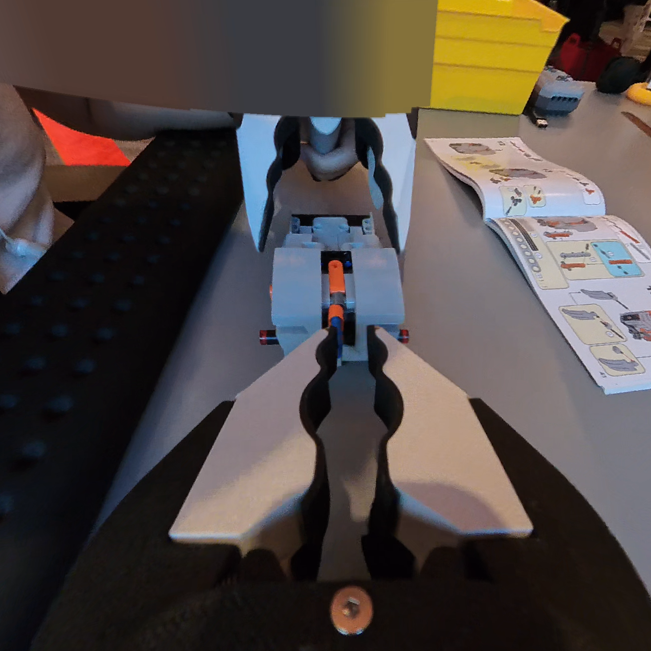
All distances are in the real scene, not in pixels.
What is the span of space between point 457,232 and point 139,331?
0.831ft

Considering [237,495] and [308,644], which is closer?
[308,644]

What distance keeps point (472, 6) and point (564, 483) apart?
76.2cm

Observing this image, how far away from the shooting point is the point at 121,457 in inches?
6.68

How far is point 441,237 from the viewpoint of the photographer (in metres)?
0.30

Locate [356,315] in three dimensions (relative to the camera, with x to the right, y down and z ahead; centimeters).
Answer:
(1.6, -0.4, 17.3)

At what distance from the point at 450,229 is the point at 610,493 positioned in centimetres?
23.0

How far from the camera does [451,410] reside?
87 mm

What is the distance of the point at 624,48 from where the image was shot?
3.07 metres

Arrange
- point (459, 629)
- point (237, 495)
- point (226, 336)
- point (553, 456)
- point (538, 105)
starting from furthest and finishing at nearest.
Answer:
point (538, 105) → point (226, 336) → point (553, 456) → point (237, 495) → point (459, 629)

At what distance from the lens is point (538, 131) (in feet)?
1.56

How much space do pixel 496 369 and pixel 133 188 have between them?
30.3 centimetres

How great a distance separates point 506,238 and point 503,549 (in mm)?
284

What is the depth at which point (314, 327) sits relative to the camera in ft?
0.57

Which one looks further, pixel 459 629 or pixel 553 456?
pixel 553 456

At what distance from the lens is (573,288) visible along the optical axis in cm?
25.5

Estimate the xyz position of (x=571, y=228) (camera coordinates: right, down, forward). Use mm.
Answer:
(213, -82, 299)

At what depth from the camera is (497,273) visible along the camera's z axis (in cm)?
27.2

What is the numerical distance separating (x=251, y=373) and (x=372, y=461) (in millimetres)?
85

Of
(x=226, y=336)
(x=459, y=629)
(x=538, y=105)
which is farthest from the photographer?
(x=538, y=105)

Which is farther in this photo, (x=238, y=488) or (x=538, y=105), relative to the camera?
(x=538, y=105)

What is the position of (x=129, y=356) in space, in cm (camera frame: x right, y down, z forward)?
(-9.8, 1.7, 19.2)

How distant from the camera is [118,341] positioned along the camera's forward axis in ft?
0.65
